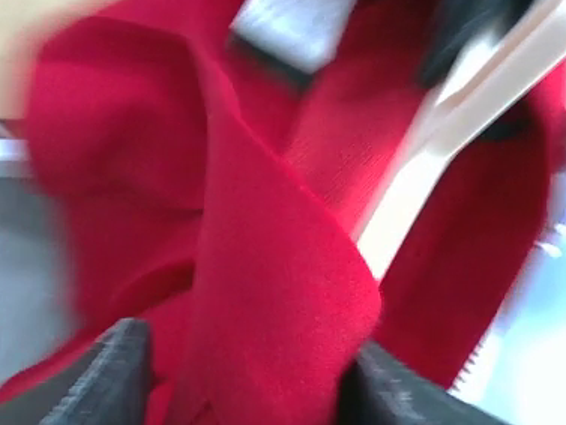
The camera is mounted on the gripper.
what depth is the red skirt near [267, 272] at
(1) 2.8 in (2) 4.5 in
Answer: 2
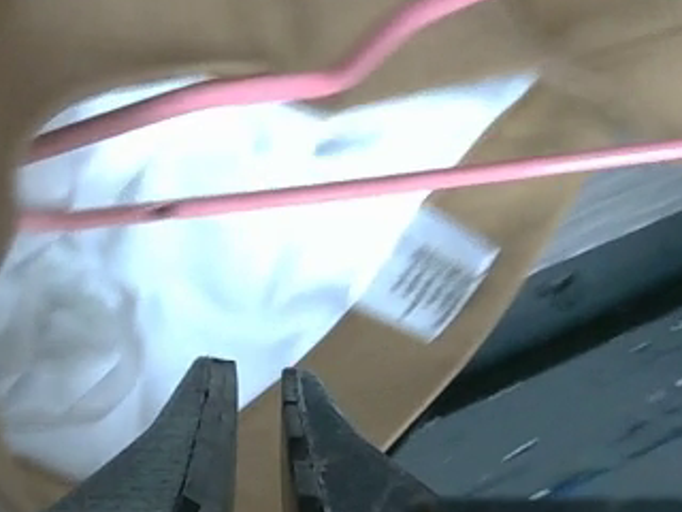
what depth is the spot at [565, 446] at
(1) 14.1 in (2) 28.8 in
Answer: 1
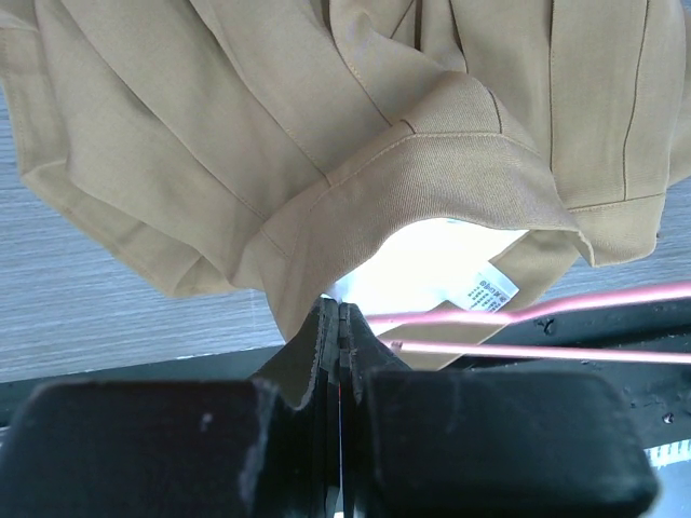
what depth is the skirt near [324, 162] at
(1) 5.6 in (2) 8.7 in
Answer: 2
